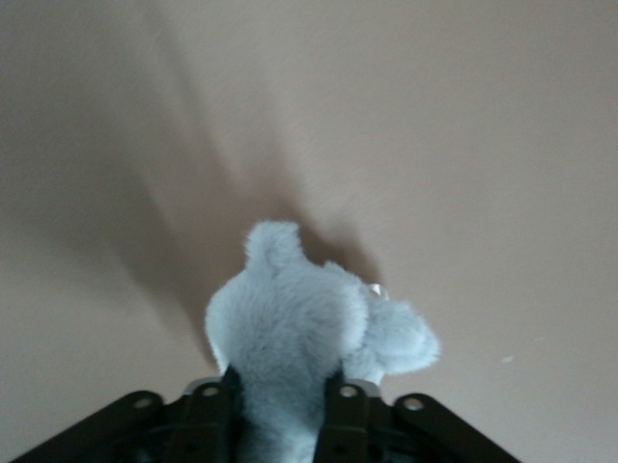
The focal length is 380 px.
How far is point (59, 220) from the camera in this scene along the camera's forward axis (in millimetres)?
149

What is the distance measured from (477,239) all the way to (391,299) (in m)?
0.057

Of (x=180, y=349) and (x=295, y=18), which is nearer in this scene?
(x=295, y=18)

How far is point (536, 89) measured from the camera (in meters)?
0.178

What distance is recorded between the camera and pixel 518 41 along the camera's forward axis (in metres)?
0.168

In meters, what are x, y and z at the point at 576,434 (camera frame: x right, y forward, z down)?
(0.206, 0.289, 0.155)

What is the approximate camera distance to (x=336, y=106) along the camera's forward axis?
159 mm

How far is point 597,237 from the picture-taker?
0.725 ft

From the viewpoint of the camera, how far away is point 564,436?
0.286 meters

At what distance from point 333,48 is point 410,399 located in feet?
0.436

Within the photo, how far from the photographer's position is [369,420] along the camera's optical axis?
10.7cm

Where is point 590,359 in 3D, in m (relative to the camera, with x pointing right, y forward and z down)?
(0.196, 0.261, 0.087)

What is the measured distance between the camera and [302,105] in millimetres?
156

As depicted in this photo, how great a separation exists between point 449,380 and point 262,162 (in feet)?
0.589

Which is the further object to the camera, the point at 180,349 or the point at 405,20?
the point at 180,349

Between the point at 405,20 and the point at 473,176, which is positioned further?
the point at 473,176

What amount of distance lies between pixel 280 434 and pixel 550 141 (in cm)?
18.8

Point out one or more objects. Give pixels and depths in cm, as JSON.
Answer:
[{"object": "plush toy", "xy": [290, 323], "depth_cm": 13.5}]
